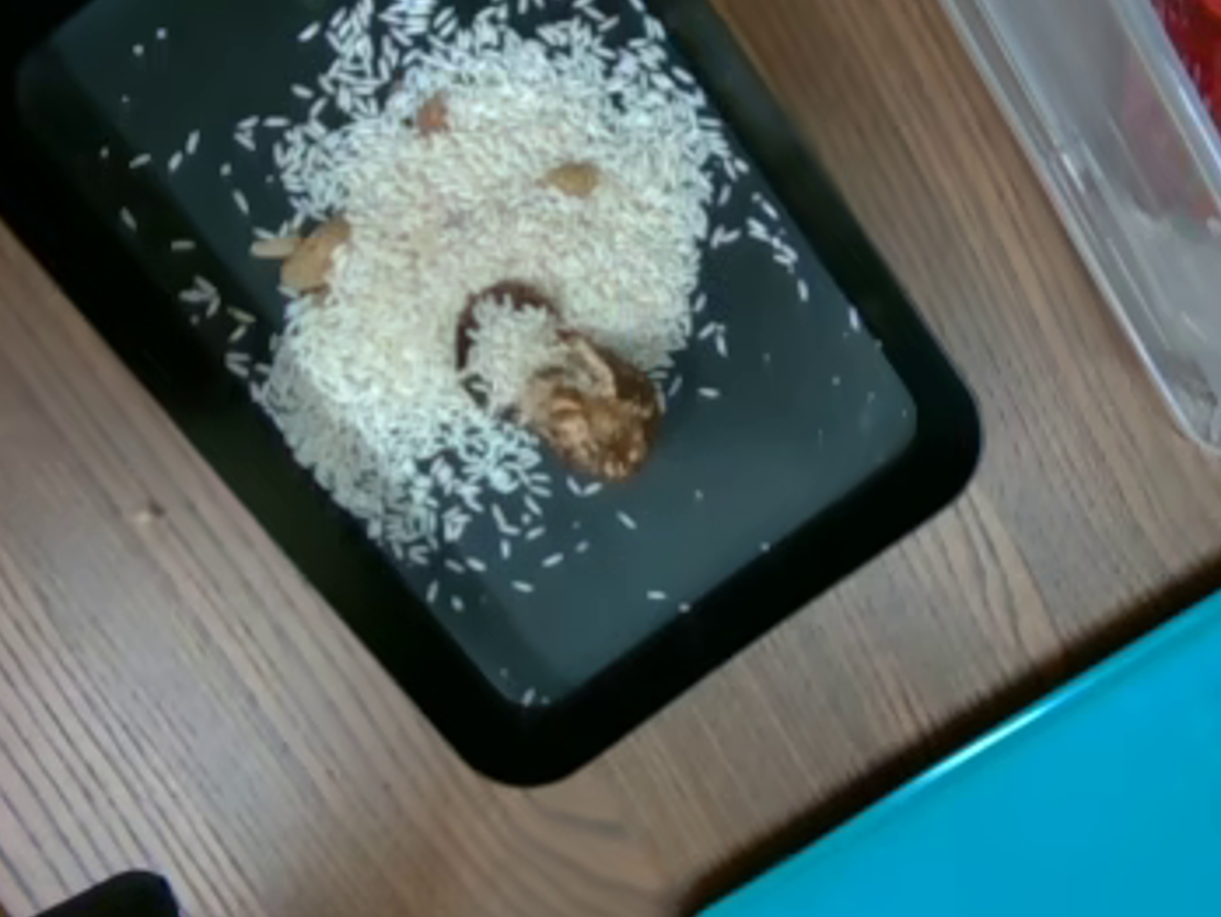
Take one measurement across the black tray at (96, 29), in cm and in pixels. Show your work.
Actual span ≈ 19.9 cm
Edges: (192, 443), (709, 8)
Apparent span = √((709 − 192)² + (443 − 8)²) = 676 px
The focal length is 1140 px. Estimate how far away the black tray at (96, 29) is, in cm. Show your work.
Distance from the camera = focal length × actual span / apparent span = 1140 × 19.9 / 676 = 33.6 cm
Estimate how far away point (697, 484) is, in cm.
36.5
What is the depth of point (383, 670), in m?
0.370
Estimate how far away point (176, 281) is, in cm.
33.7
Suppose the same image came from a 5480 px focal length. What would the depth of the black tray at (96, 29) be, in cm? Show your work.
Distance from the camera = focal length × actual span / apparent span = 5480 × 19.9 / 676 = 161.3 cm
